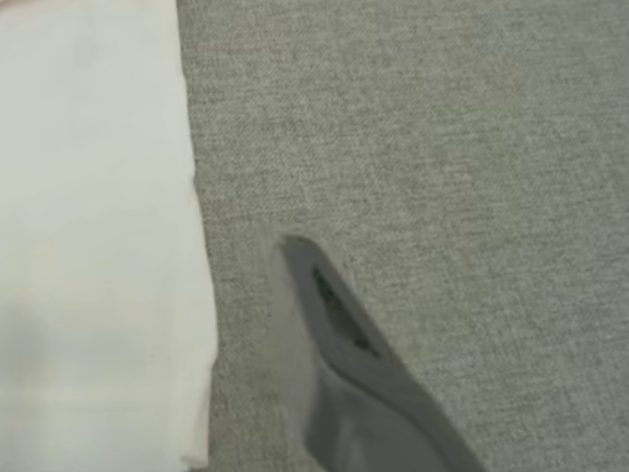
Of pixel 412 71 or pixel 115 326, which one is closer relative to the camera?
pixel 115 326

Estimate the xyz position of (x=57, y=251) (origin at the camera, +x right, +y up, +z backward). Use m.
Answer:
(-0.055, -0.003, -0.150)

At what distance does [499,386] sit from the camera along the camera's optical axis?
0.161 meters

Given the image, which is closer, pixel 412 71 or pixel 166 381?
pixel 166 381

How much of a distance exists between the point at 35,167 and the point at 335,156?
0.232 feet

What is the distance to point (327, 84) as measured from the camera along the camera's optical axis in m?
0.187

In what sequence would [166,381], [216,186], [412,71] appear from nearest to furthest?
[166,381], [216,186], [412,71]

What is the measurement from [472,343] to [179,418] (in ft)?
0.212

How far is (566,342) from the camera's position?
0.168 m

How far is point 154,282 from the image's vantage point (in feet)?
0.501

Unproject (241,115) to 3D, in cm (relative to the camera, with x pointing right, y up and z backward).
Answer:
(-1.8, 3.0, -17.8)

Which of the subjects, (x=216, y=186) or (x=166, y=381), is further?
(x=216, y=186)

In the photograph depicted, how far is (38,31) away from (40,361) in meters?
0.083

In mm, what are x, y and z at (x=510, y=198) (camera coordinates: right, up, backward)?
(44, 9, -180)

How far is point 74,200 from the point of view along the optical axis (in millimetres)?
156

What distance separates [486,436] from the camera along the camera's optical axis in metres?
0.156

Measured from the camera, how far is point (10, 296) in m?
0.144

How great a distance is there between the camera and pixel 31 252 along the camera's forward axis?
0.488ft

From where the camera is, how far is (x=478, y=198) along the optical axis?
0.179 meters

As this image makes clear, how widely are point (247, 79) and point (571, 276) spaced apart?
0.287 feet

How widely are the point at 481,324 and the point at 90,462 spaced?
8.8cm

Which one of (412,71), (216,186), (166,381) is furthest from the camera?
(412,71)

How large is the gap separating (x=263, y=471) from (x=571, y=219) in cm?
9.2
